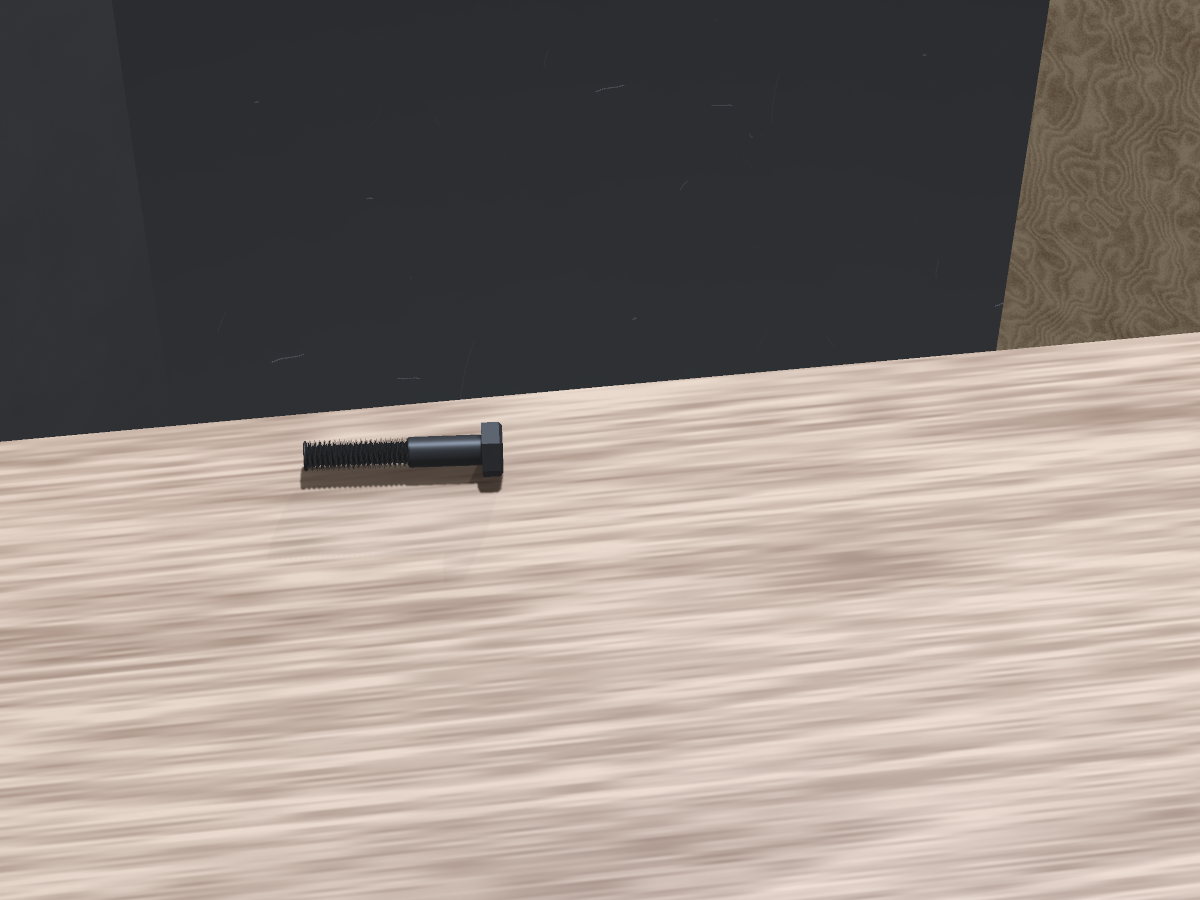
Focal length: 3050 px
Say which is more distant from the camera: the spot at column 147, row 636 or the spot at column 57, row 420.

the spot at column 57, row 420

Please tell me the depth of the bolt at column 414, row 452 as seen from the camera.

approx. 47.4cm

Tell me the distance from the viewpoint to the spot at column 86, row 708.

approx. 44.8cm

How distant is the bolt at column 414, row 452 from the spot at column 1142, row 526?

approx. 11.4cm

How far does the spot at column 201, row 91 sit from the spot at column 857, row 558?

approx. 211.5cm

